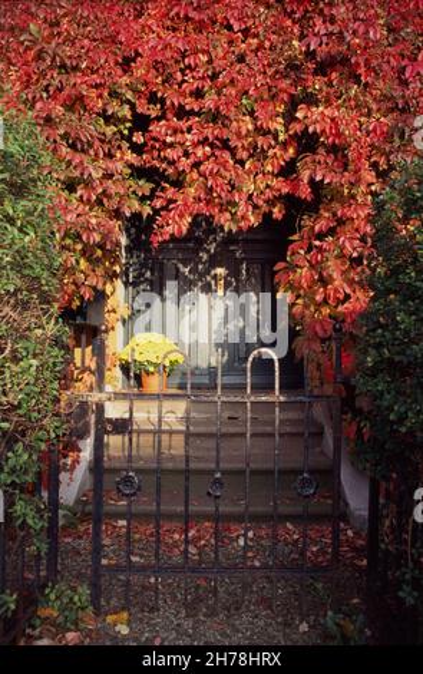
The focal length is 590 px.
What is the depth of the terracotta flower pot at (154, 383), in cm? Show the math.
Endpoints: (140, 382), (167, 382)
True size ≈ 28.5 cm
Size in the image = 167 - 140 = 27 px
Distance from the camera = focal length × true size / size in the image = 590 × 28.5 / 27 = 622.8 cm
